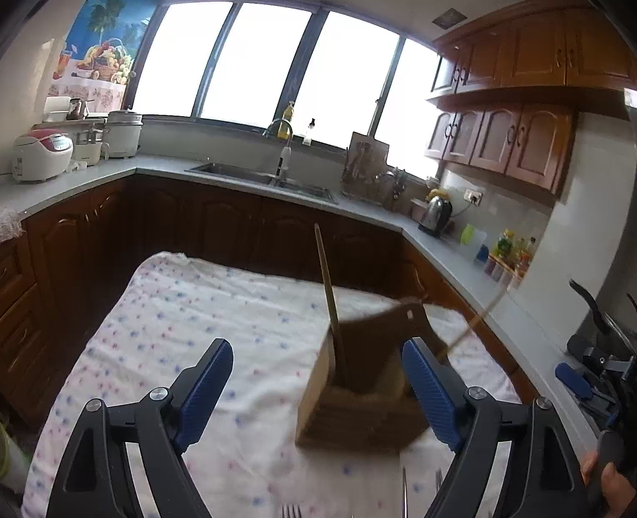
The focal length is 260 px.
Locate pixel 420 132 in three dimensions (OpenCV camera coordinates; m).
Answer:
(0.809, -1.015, 1.757)

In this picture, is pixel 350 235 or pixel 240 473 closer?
pixel 240 473

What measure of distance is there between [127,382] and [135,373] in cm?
1.8

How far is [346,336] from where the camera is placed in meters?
0.241

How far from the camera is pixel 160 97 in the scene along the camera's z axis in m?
1.435

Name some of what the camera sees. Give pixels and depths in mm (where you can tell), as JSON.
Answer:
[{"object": "table", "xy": [189, 321], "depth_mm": 360}, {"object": "wooden utensil holder", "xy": [356, 396], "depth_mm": 196}, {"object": "wooden stick", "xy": [331, 304]}]

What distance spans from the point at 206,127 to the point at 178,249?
36.10 inches

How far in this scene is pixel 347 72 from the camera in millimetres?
1541

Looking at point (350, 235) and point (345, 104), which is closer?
point (350, 235)

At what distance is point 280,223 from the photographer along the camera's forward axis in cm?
122.7

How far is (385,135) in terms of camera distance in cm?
176.7

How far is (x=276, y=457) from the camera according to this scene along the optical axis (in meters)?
0.213

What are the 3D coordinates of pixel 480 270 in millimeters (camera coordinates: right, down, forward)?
(750, 47, 1022)

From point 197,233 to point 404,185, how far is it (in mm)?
1275

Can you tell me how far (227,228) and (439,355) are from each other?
3.778 ft

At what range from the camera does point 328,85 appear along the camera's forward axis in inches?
62.12

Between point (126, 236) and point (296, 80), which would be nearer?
point (126, 236)

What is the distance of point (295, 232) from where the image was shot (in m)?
1.255
